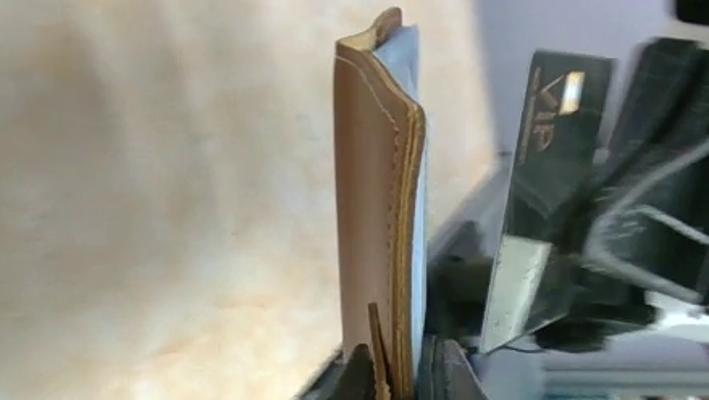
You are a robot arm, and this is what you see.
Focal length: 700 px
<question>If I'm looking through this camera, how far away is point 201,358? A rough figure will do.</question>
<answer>28 centimeters</answer>
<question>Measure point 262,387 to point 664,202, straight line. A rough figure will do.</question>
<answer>19 centimeters</answer>
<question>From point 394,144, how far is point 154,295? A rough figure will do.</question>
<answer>18 centimeters</answer>
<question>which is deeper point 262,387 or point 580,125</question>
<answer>point 262,387</answer>
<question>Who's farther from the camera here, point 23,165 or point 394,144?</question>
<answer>point 23,165</answer>
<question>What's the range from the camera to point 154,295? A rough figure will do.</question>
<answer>26 centimeters</answer>
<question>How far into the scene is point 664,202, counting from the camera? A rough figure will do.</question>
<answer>25 centimeters</answer>
